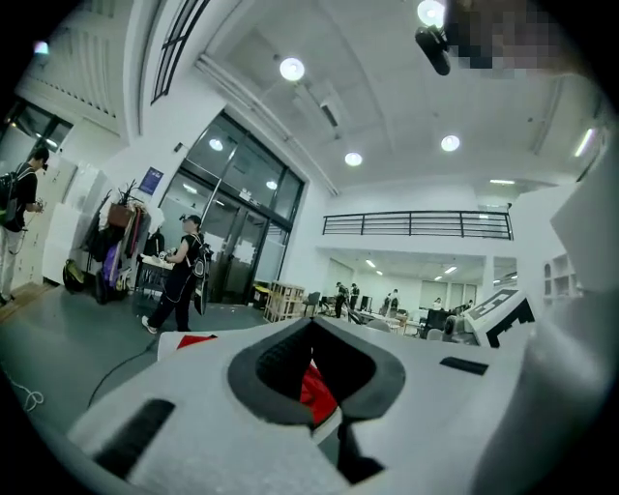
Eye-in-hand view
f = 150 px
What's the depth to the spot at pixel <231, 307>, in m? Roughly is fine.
Maybe 3.02 m.
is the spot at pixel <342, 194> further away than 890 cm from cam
Nope.
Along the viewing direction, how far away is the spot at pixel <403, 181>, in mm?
The depth is 4364 mm.
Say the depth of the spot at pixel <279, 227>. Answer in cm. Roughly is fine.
451 cm.
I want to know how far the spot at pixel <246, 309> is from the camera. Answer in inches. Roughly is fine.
That's 127 in.
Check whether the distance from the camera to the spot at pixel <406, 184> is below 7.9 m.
Yep.
